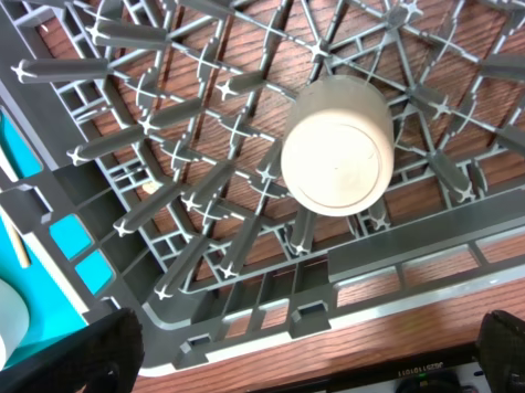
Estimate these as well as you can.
How far must the arm move sideways so the gripper is aligned with the small white cup at column 337, row 150?

1.2 centimetres to the right

Should the hand be moved left or right to match up with the grey dish rack at column 229, row 315?
[A] left [B] right

[A]

Measured only along the gripper's pointing direction, how far away from the fingertips is the grey dish rack at column 229, row 315?
[A] 15.0 centimetres [B] 29.1 centimetres

[A]

depth from camera for the small white cup at column 337, row 150
[A] 10.7 centimetres [B] 17.4 centimetres [C] 6.7 centimetres [D] 28.0 centimetres

[B]

